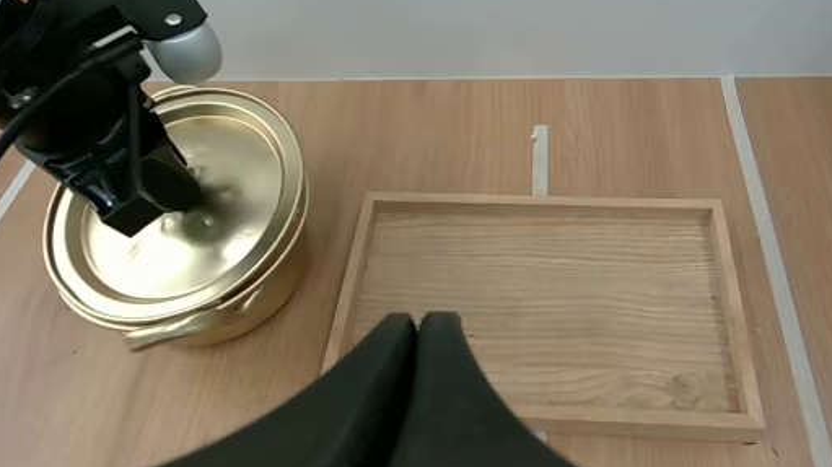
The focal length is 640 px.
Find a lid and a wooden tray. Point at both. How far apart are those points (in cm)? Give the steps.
Lid: at (196, 257), depth ≈ 39.1 cm
Wooden tray: at (601, 306), depth ≈ 42.0 cm
Difference across the image ≈ 25.8 cm
Depth difference = 42.0 − 39.1 = 2.9 cm
Straight-line distance = √(difference across the image² + depth difference²) = √(25.8² + 2.9²) = 26.0 cm
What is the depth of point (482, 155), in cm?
52.2
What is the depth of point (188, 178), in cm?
39.9
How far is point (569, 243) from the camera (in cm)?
45.3
